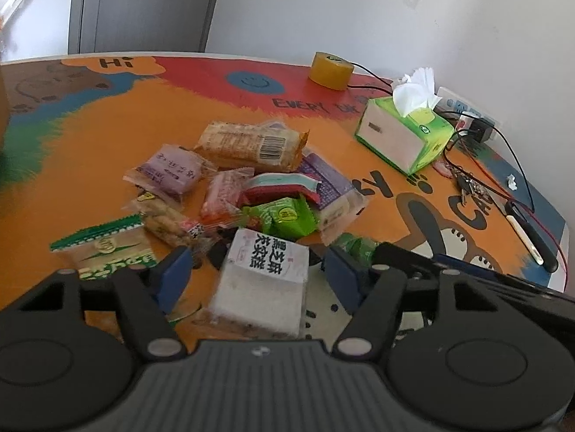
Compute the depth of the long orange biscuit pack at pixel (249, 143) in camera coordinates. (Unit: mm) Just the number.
265
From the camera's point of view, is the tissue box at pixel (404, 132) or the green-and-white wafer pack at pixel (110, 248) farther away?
tissue box
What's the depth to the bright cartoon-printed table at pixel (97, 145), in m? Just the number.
0.271
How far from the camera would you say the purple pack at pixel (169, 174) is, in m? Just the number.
0.231
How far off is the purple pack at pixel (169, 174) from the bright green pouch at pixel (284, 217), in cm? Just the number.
9.0
